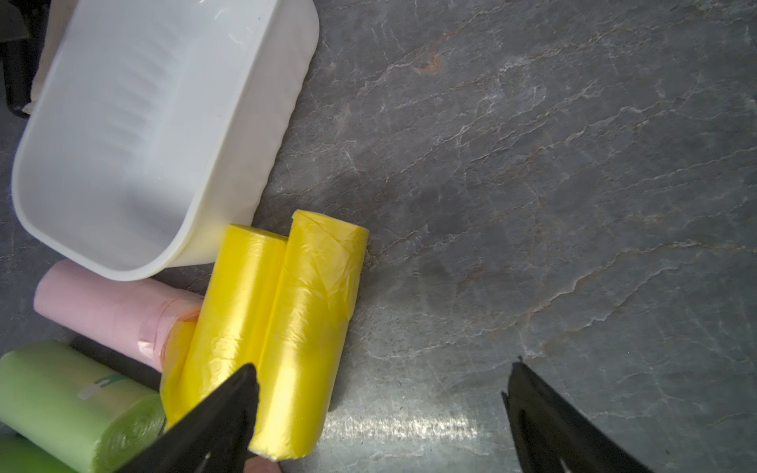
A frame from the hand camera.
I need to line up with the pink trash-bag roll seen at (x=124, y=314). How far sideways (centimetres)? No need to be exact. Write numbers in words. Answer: sixteen centimetres to the left
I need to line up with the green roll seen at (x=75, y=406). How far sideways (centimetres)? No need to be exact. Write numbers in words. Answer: twenty-one centimetres to the left
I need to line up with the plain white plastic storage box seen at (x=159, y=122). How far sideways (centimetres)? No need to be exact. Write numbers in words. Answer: twenty-one centimetres to the left
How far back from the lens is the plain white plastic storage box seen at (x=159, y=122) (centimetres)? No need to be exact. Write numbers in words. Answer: twenty-five centimetres
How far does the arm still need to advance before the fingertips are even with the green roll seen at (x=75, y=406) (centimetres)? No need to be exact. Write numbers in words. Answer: five centimetres
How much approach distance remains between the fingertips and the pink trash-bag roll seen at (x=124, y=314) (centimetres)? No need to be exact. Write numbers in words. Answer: seven centimetres
